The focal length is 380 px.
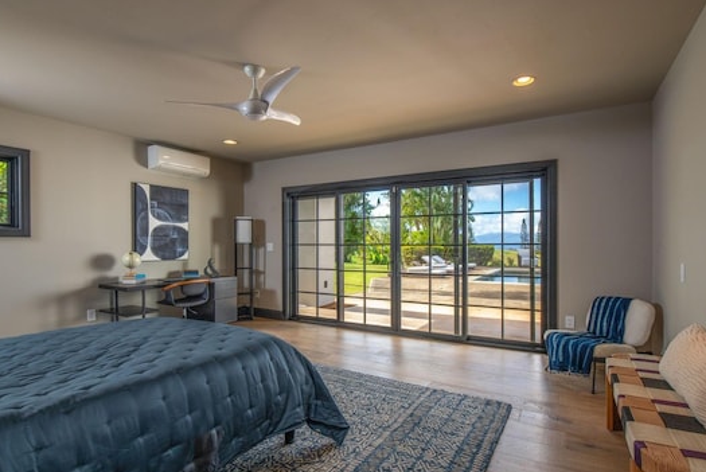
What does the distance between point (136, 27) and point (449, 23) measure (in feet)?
6.32

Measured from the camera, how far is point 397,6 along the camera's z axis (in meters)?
2.23

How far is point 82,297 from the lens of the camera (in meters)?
4.37

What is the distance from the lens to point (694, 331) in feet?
6.51

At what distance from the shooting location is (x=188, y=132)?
4667mm

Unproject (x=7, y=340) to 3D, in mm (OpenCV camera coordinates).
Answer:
(-1965, 601, 2168)

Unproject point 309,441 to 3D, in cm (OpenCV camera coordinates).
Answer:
(-26, 127, 231)

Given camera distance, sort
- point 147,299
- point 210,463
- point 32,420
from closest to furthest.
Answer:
point 32,420
point 210,463
point 147,299

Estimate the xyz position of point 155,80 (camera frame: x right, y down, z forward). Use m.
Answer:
(-1.60, -1.26, 3.18)

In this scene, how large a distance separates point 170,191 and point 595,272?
5270 mm

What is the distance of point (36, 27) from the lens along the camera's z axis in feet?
7.91

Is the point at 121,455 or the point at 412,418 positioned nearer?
the point at 121,455

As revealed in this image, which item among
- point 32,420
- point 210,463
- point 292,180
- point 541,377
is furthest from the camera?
point 292,180

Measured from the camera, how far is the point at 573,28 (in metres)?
2.44

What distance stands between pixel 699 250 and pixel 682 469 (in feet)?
5.19

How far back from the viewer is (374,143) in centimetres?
519

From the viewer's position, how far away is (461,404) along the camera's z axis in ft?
9.10

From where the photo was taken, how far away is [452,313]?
4.66 meters

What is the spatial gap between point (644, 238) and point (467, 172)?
1.86 m

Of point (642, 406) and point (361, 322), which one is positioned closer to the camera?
point (642, 406)

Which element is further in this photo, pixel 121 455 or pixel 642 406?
pixel 642 406

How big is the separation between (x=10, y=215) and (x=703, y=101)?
18.9 ft

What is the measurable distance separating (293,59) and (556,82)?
2158 millimetres
